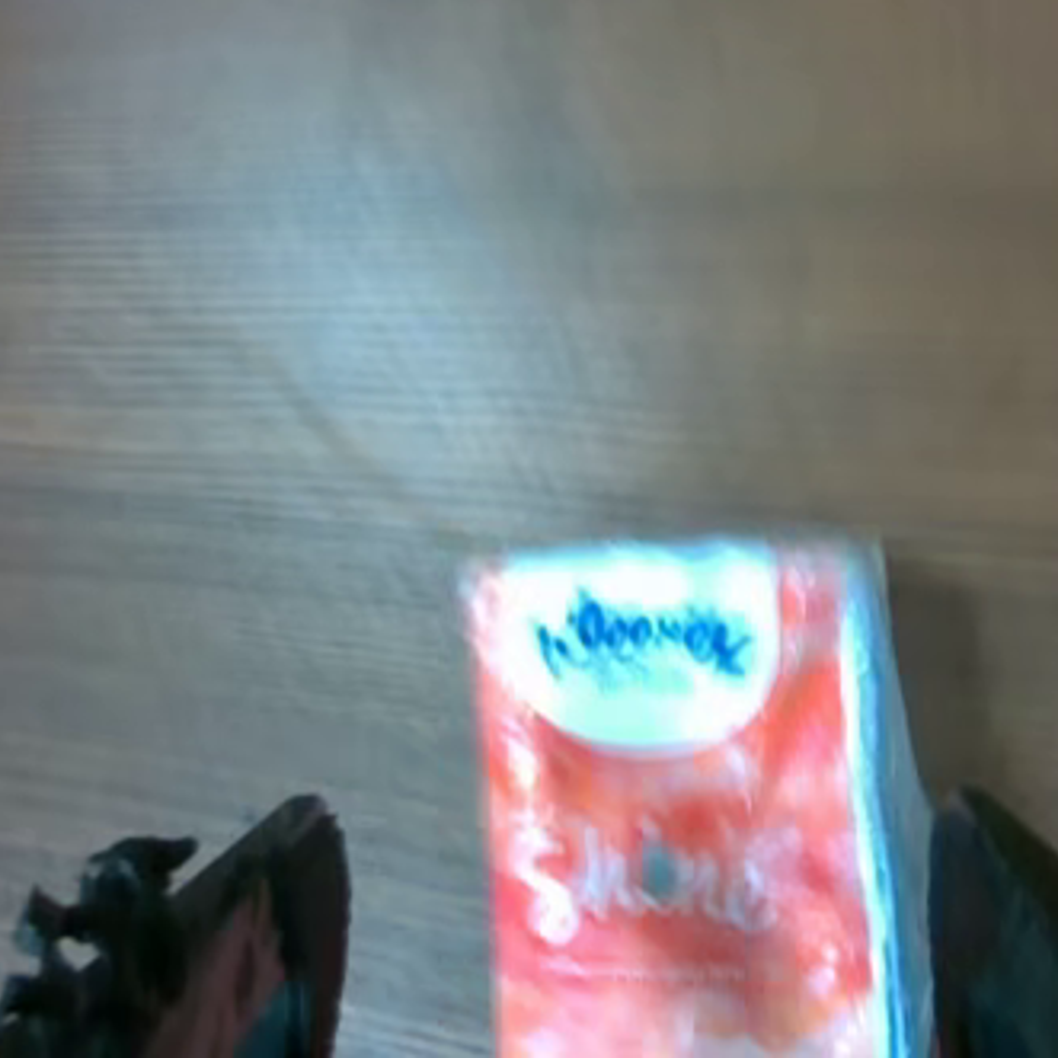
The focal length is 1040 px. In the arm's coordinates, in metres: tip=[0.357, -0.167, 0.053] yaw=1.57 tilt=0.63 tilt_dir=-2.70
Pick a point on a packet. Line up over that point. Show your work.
Packet: at (701, 784)
Where the gripper would land: (715, 788)
Offset right in the picture ≈ -0.002 m
Offset up in the picture ≈ 0.001 m
Picture right, in the arm's axes = (cos(yaw), sin(yaw)) = (cos(1.57), sin(1.57)) = (0.001, 1.000)
Picture up, in the arm's axes = (-sin(yaw), cos(yaw)) = (-1.000, 0.001)
Move = offset right × picture right + offset up × picture up = -0.002 × (0.001, 1.000) + 0.001 × (-1.000, 0.001) = (-0.001, -0.002) m
New position = tip + move = (0.357, -0.167) + (-0.001, -0.002) = (0.356, -0.169) m
Length of the move = √((-0.001)² + (-0.002)²) = 0.002 m
Lined up already (within 0.02 m)? 0.002 < 0.02, so yes
